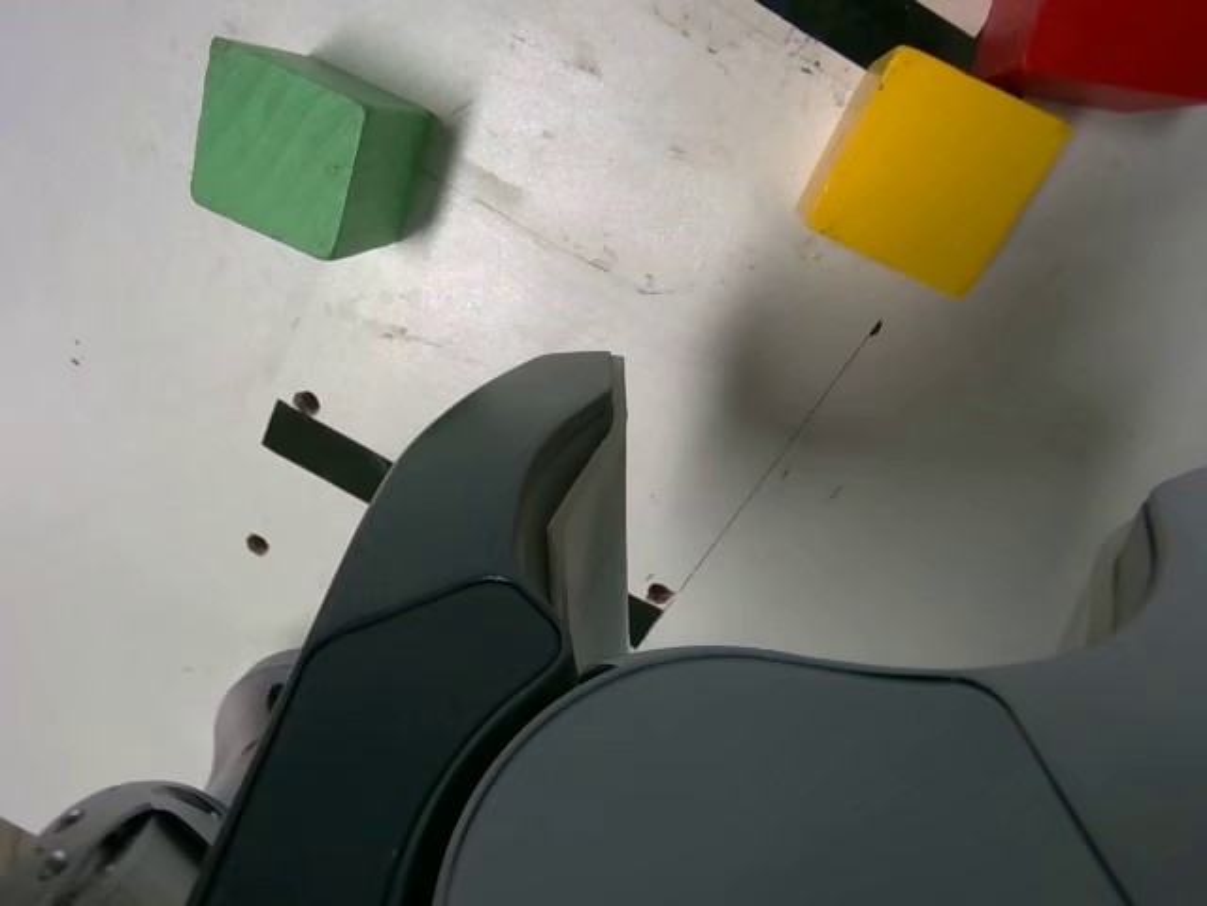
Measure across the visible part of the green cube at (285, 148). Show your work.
Physical size ≈ 5.7 cm
Endpoints: (198, 120), (415, 190)
Size in pixels = √((415 - 198)² + (190 - 120)²) = 228 px
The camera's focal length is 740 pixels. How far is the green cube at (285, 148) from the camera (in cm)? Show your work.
Distance from the camera = focal length × physical size / size in pixels = 740 × 5.7 / 228 = 18.5 cm
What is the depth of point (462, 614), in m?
0.073
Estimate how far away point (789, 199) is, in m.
0.198
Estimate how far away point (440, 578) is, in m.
0.077
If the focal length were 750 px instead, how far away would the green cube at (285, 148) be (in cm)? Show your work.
Distance from the camera = focal length × physical size / size in pixels = 750 × 5.7 / 228 = 18.8 cm
